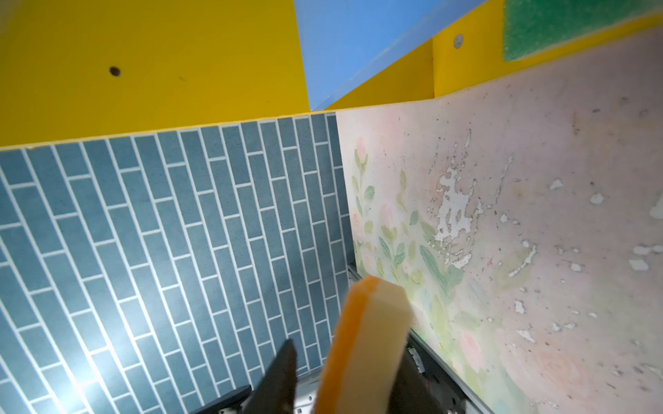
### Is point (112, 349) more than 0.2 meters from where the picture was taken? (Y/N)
Y

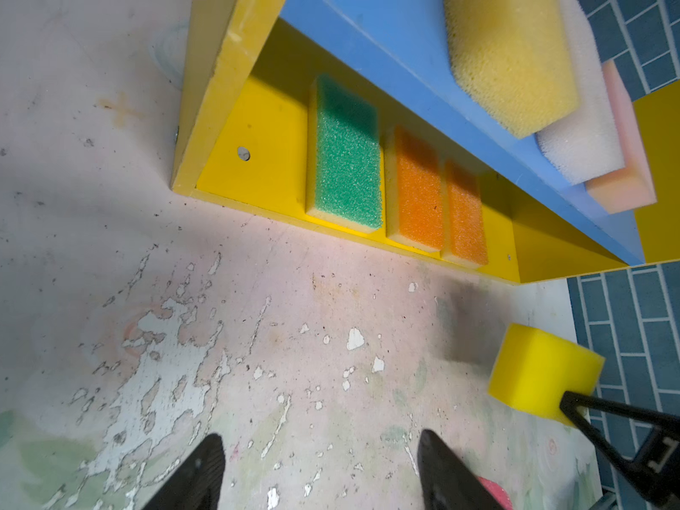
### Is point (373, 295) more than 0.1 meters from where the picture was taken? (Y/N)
Y

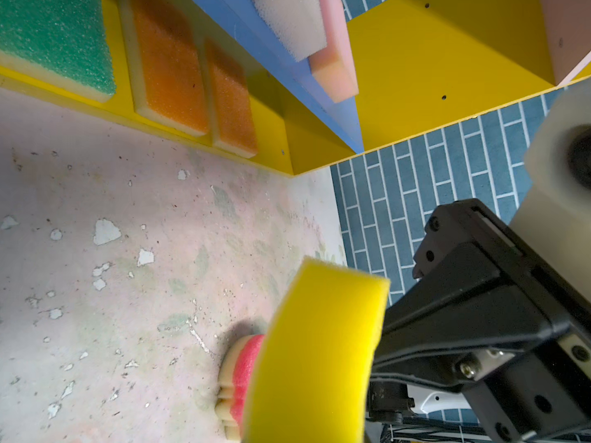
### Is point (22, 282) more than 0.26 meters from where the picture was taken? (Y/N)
N

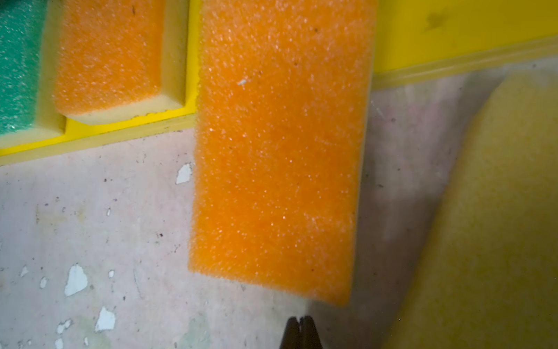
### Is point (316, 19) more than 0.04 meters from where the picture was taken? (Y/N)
Y

